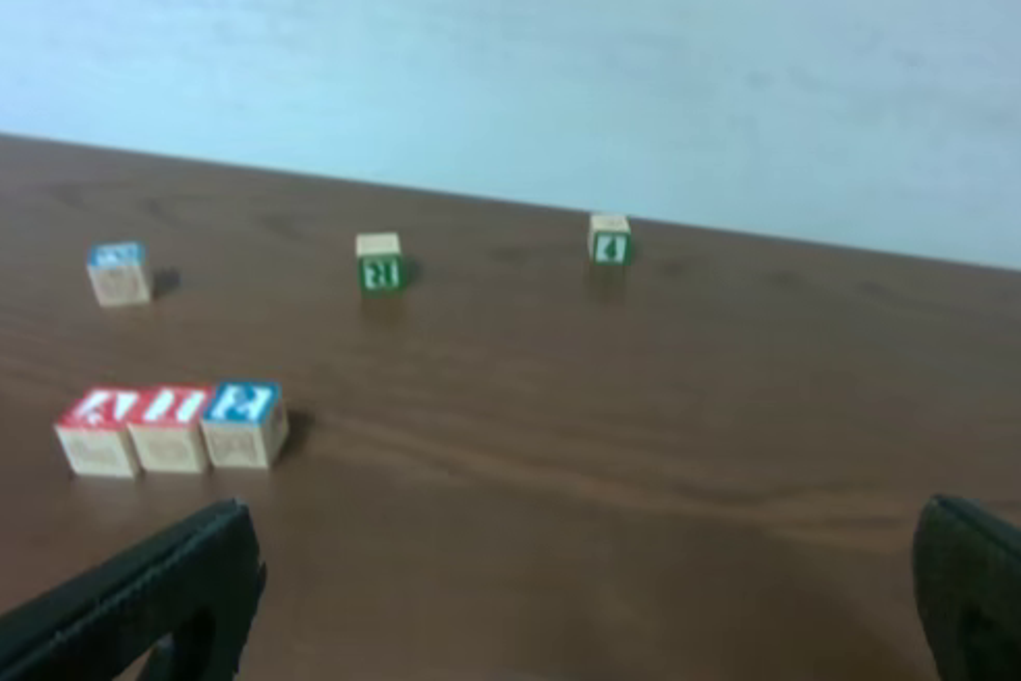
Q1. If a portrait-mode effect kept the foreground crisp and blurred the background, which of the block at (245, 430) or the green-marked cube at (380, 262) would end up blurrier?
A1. the green-marked cube

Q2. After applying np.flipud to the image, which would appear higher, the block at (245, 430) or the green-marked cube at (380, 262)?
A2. the block

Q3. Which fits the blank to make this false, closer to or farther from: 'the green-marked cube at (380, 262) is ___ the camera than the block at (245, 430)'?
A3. closer to

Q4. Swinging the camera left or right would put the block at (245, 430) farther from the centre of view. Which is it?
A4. right

